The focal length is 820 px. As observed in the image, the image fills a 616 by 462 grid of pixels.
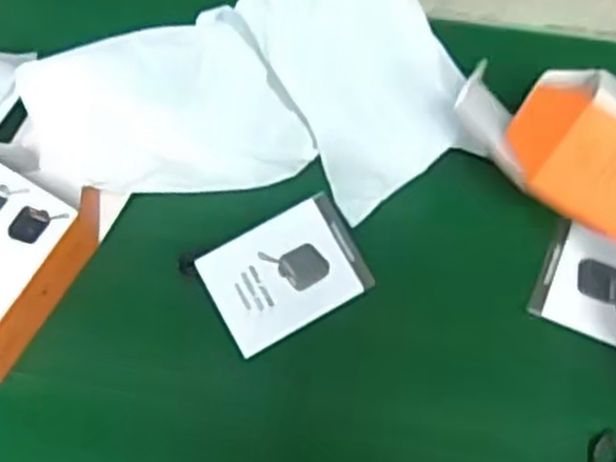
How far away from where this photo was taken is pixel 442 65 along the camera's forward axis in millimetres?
540

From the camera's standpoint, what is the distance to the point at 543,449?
1.736 feet

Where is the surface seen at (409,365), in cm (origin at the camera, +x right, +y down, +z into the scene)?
(6.6, 8.9, 54.9)

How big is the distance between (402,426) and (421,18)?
266mm

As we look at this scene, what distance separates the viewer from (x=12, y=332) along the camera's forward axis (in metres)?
0.487

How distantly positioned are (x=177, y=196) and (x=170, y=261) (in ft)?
0.146

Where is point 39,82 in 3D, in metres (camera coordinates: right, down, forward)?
(-0.169, -0.094, 0.505)

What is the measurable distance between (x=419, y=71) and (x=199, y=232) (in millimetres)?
178

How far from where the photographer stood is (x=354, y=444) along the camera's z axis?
21.34 inches

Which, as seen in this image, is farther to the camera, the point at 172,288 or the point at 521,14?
the point at 521,14

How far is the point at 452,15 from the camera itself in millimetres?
615

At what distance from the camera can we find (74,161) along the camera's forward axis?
0.506 metres

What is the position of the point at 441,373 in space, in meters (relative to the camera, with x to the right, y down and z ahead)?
(0.087, 0.093, 0.547)

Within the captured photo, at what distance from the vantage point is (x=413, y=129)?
0.531 metres

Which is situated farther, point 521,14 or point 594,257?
point 521,14

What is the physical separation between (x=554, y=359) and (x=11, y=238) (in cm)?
35.1

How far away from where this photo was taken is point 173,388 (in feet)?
1.798

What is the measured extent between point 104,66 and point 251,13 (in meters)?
0.108

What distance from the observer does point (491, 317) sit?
553 millimetres

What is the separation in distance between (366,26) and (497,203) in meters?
0.152
